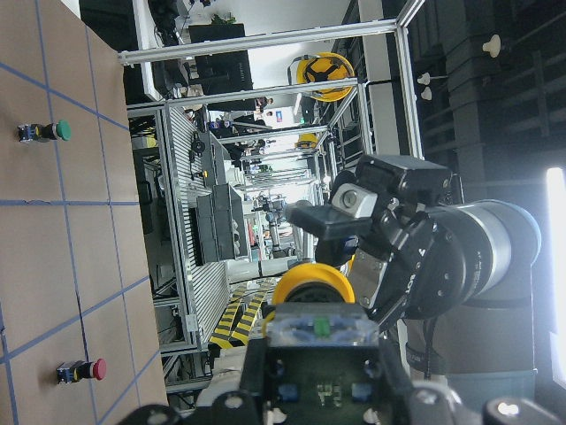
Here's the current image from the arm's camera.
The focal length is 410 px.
Q: How far away from the viewer does the spot at pixel x=421, y=250 sit?
A: I'd say 23.7 centimeters.
Q: Looking from the camera, how much further away is the spot at pixel x=209, y=42 than the spot at pixel x=335, y=197?
A: The gap is 110.1 centimeters.
Q: How far is the spot at pixel x=437, y=260 beyond the spot at pixel x=304, y=281 as seen from the camera?
A: 7.1 centimeters behind.
Q: Estimate the distance between the camera and the spot at pixel x=459, y=365.
A: Depth: 36.9 centimeters.
Q: Estimate the camera's range to the spot at pixel x=324, y=374.
A: It's 12.6 centimeters away.
